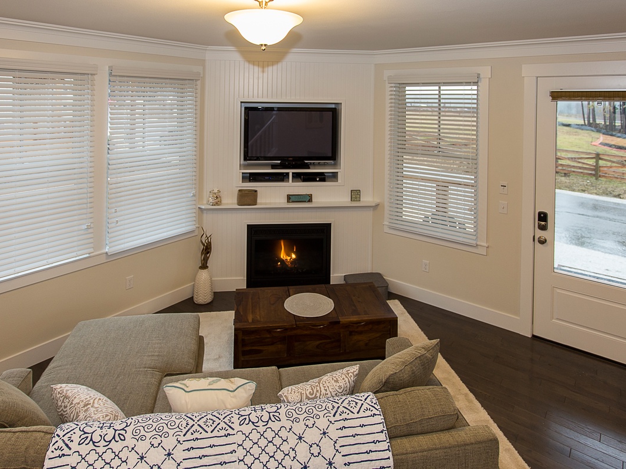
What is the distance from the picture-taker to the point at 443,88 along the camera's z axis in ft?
15.7

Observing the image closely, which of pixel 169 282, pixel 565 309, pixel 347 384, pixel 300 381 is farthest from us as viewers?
pixel 169 282

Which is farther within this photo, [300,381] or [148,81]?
[148,81]

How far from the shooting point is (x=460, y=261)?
491 cm

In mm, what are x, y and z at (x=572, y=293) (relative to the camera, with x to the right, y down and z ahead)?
(2054, 467, 4184)

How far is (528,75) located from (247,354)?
3.10 metres

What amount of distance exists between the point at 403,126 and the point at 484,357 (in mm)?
2323

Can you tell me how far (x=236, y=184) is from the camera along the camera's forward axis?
207 inches

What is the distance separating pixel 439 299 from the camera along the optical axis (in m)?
5.11

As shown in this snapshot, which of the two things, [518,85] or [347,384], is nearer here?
[347,384]

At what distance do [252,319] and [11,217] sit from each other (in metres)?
1.80

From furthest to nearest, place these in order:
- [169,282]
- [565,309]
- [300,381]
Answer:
[169,282] > [565,309] > [300,381]

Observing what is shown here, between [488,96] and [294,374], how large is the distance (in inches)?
121

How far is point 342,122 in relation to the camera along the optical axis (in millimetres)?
5318

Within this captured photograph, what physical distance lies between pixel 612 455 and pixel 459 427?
143cm

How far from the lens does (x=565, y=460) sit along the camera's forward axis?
2.83 m

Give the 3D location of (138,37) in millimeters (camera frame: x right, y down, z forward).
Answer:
(-1427, -1612, 4311)

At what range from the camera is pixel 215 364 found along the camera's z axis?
390cm

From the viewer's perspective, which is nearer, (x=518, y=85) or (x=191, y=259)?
(x=518, y=85)

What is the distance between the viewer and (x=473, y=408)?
3.29m

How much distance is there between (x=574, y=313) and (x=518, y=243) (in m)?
0.70

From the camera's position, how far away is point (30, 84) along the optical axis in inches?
144

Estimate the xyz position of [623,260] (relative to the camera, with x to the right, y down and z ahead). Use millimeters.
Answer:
(2292, 188, 3894)
